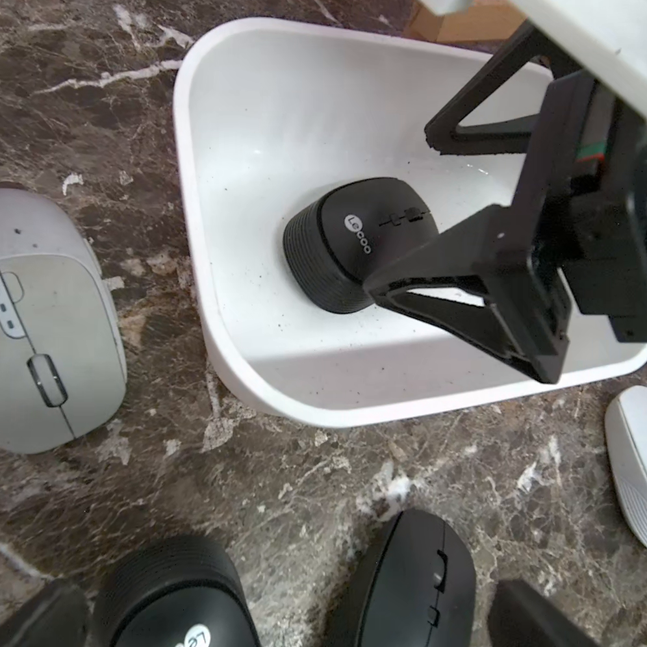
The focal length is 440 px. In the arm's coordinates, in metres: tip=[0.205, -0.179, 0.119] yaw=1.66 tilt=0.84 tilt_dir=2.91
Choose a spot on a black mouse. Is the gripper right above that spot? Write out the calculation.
Black mouse: at (399, 633)
Going straight down, the gripper lands at: (216, 557)
Gap right in the image ≈ 0.078 m
Gap up in the image ≈ -0.030 m
Image right, in the arm's axes = (cos(yaw), sin(yaw)) = (cos(1.66), sin(1.66)) = (-0.089, 0.996)
Image up, in the arm's axes = (-sin(yaw), cos(yaw)) = (-0.996, -0.089)
Move = gap right × image right + gap up × image up = 0.078 × (-0.089, 0.996) + (-0.030) × (-0.996, -0.089) = (0.023, 0.080) m
New position = tip + move = (0.205, -0.179) + (0.023, 0.080) = (0.228, -0.099) m
Distance to move = √(0.023² + 0.080²) = 0.083 m
Lined up (within 0.02 m)? 0.083 ≥ 0.02, so no
